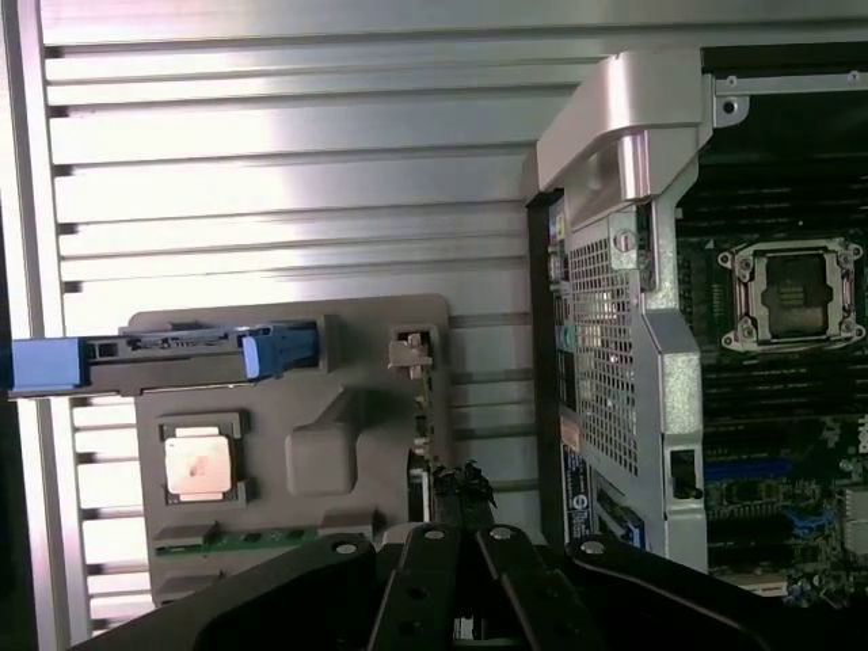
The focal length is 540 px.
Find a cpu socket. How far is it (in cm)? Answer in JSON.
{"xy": [794, 288], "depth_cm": 36.0}
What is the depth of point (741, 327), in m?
0.358
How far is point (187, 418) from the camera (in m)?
0.350
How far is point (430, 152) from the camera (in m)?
0.370
